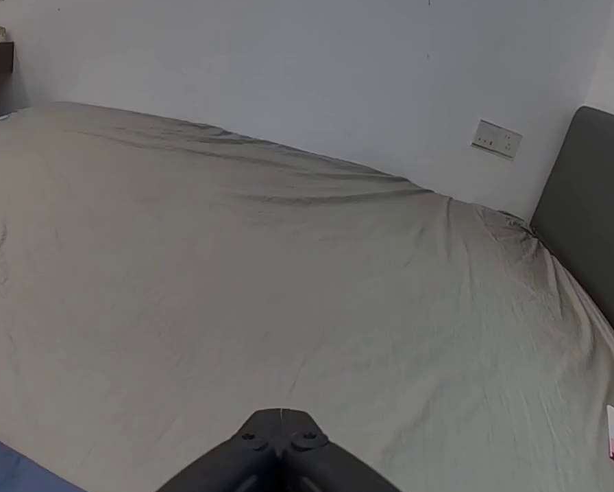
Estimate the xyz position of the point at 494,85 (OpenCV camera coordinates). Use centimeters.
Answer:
(65.2, -55.2, 118.0)

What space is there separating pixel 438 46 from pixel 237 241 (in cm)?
96.5

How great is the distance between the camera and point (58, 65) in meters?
1.26

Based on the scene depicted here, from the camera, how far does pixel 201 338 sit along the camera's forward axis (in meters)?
0.50

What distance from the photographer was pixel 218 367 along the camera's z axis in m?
0.47

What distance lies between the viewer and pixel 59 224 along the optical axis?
0.63 meters

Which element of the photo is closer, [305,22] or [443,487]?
[443,487]

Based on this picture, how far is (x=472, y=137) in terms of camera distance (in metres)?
1.28

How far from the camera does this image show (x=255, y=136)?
135.8 cm

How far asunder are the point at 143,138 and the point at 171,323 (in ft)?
2.65

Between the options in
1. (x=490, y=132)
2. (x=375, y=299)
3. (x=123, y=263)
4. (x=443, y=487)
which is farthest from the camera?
(x=490, y=132)

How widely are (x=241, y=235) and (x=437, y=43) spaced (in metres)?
0.95

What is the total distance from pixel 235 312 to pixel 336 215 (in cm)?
45.6

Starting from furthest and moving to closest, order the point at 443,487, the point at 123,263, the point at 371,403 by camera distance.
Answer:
the point at 123,263
the point at 371,403
the point at 443,487

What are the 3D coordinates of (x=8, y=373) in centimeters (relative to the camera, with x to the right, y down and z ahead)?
(-35.1, 15.1, 35.4)

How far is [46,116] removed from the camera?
111.9 cm

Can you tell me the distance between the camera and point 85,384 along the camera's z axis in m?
0.39

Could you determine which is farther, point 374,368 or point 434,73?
point 434,73

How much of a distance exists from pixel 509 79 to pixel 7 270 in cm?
148.7

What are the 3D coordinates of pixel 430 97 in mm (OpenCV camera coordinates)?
(426, -504, 1232)

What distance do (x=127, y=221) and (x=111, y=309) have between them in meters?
0.25

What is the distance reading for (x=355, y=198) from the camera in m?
1.08

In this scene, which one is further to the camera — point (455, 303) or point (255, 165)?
point (255, 165)
